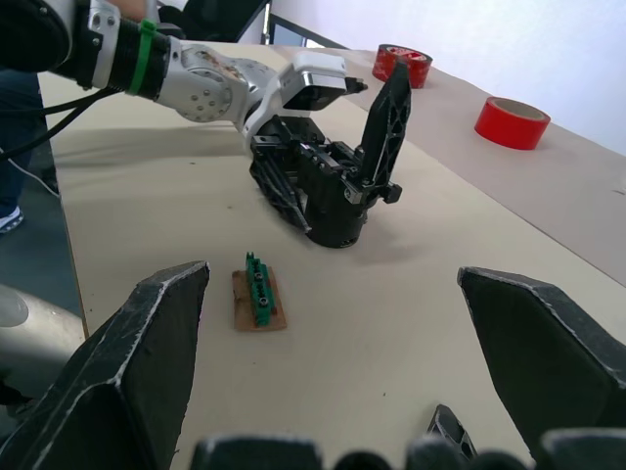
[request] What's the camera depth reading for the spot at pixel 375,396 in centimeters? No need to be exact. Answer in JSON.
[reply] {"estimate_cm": 20}
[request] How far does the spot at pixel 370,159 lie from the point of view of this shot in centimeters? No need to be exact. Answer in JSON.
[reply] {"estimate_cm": 25}
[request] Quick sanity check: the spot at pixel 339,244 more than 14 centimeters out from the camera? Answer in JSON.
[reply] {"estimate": true}
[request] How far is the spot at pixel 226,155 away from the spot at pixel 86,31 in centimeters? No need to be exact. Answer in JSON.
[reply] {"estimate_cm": 15}
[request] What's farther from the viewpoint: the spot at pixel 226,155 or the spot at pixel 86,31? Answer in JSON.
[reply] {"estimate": "spot at pixel 226,155"}
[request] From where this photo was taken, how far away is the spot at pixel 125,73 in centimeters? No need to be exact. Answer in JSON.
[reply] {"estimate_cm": 30}
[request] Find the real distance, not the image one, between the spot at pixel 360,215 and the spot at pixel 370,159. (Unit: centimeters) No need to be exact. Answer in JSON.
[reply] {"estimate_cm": 5}
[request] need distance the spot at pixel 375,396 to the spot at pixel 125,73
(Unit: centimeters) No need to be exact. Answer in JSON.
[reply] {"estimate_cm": 29}
